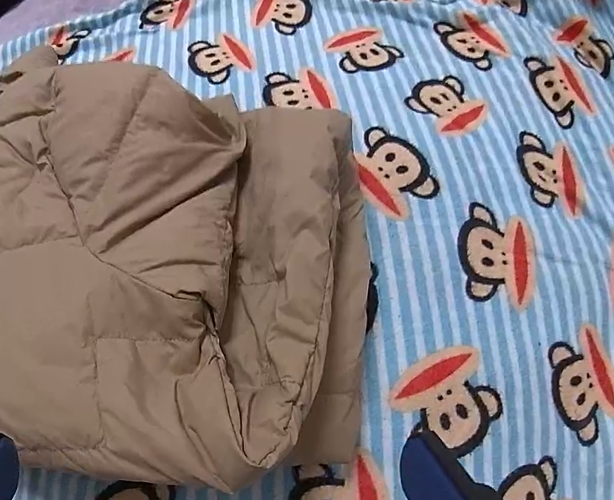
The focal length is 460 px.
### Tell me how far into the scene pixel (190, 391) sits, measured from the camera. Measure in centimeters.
About 19 centimeters.

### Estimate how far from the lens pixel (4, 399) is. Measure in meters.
About 0.18 meters.

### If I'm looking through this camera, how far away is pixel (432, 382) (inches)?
About 12 inches.

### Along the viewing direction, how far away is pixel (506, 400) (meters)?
About 0.29 meters.

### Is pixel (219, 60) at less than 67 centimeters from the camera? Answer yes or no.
Yes.

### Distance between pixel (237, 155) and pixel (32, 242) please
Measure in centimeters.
About 14 centimeters.

